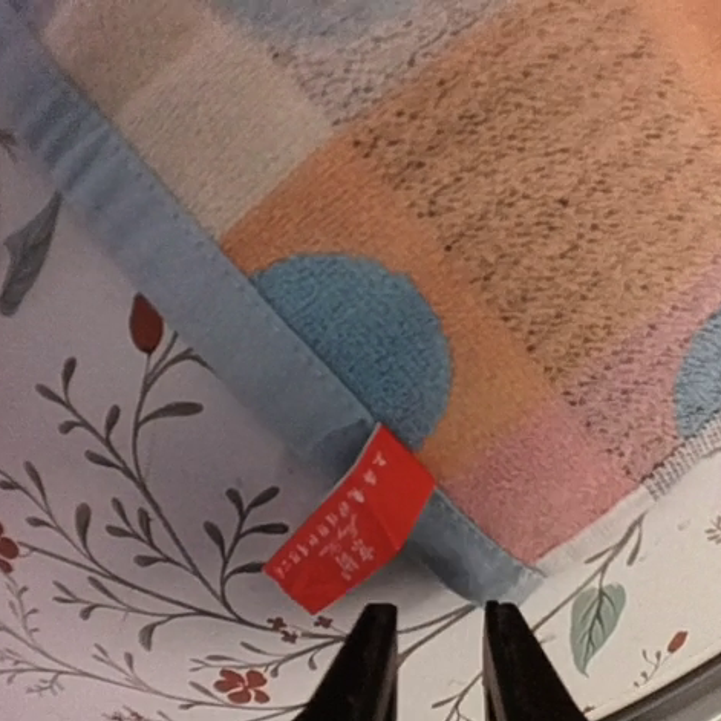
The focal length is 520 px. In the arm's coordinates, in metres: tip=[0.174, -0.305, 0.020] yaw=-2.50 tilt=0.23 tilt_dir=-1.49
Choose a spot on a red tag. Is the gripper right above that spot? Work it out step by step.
Red tag: at (363, 521)
Spot straight below the gripper: (432, 581)
Gap right in the picture ≈ -0.013 m
Gap up in the picture ≈ 0.024 m
Picture right, in the arm's axes = (cos(yaw), sin(yaw)) = (cos(-2.50), sin(-2.50)) = (-0.801, -0.598)
Picture up, in the arm's axes = (-sin(yaw), cos(yaw)) = (0.598, -0.801)
Move = gap right * picture right + gap up * picture up = -0.013 * (-0.801, -0.598) + 0.024 * (0.598, -0.801) = (0.025, -0.011) m
New position = tip + move = (0.174, -0.305) + (0.025, -0.011) = (0.199, -0.316) m
Length of the move = sqrt(0.025^2 + (-0.011)^2) = 0.027 m
Lined up (within 0.02 m)? 0.027 >= 0.02, so no
